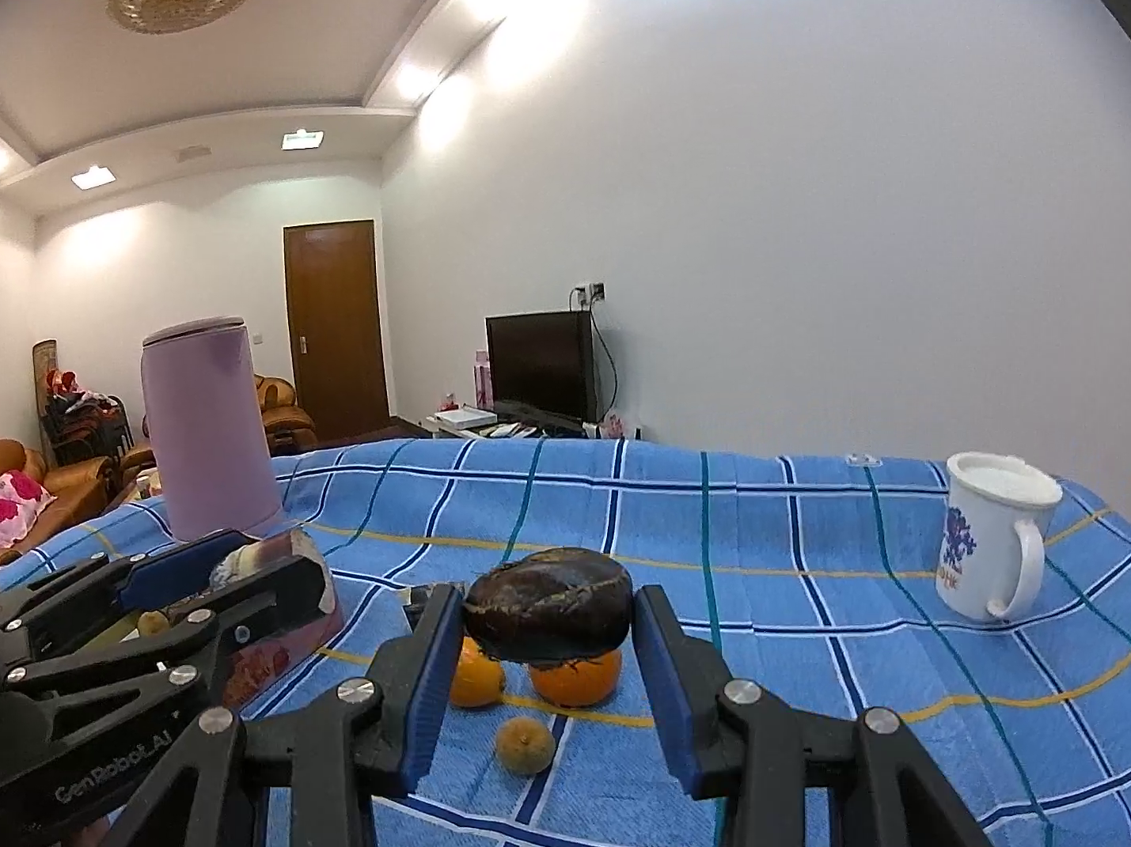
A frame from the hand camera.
<question>Need the closer of the small yellow-brown fruit at <523, 743> and the dark brown wrinkled fruit at <559, 604> to the camera. Use a full sentence.</question>
<answer>Checking the small yellow-brown fruit at <523, 743> against the dark brown wrinkled fruit at <559, 604>, the one with less depth is the dark brown wrinkled fruit.</answer>
<question>Need the dark brown wrinkled fruit at <559, 604>'s length. (Unit: mm) Use a full sentence.</question>
<answer>From one end to the other, the dark brown wrinkled fruit at <559, 604> is roughly 40 millimetres.</answer>
<question>Distance, the dark brown wrinkled fruit at <559, 604> to the small yellow-brown fruit at <523, 743> (mm)? Use a full sentence.</question>
<answer>In the real scene, the dark brown wrinkled fruit at <559, 604> and the small yellow-brown fruit at <523, 743> are separated by 113 millimetres, point to point.</answer>
